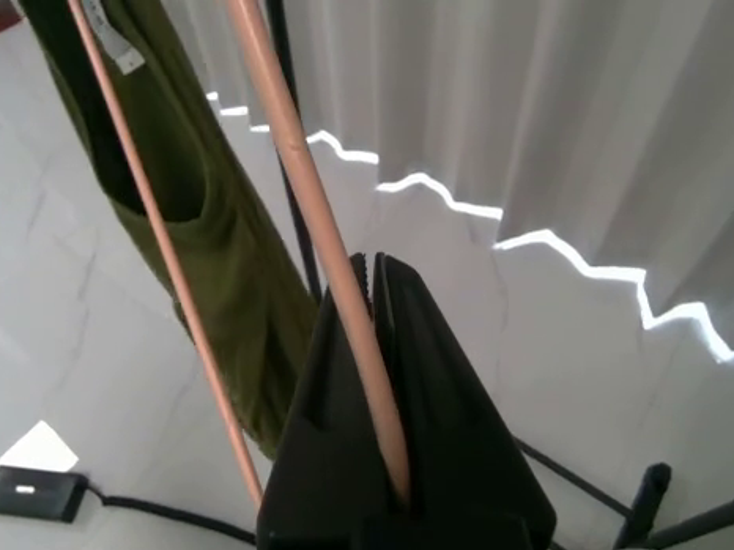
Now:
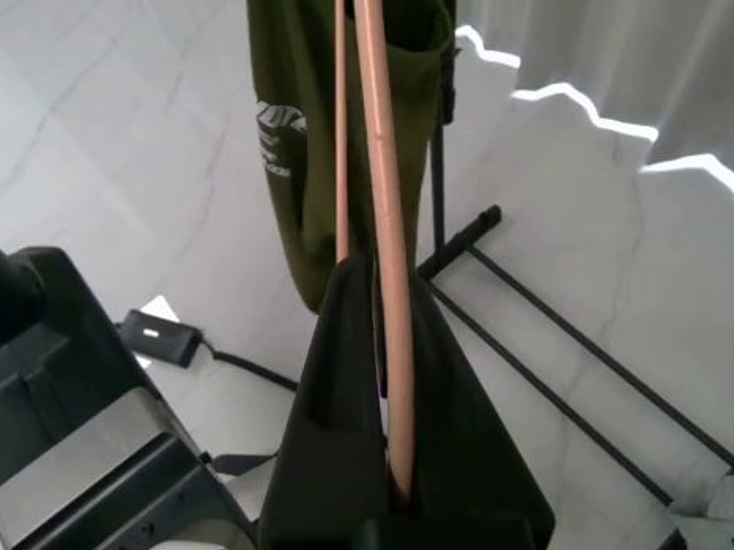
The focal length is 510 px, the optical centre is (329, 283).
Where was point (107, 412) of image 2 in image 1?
out of view
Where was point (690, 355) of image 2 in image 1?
[570, 414]
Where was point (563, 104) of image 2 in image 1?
[422, 192]
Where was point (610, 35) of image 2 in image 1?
[448, 135]
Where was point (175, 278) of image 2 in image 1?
[51, 417]
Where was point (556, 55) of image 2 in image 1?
[409, 152]
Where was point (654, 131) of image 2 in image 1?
[500, 212]
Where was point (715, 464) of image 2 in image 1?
[612, 517]
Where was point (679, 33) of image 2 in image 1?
[503, 132]
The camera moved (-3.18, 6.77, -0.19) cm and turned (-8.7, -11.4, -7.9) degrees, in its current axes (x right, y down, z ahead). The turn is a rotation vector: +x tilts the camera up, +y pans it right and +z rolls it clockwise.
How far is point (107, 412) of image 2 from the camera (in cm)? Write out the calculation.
Match in image 1: out of view, so can't triangulate
Depth ≈ 42.6 cm
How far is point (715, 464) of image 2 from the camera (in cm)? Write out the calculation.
Match in image 1: (612, 517)
Lens distortion: too large to triangulate
Depth ≈ 95.5 cm
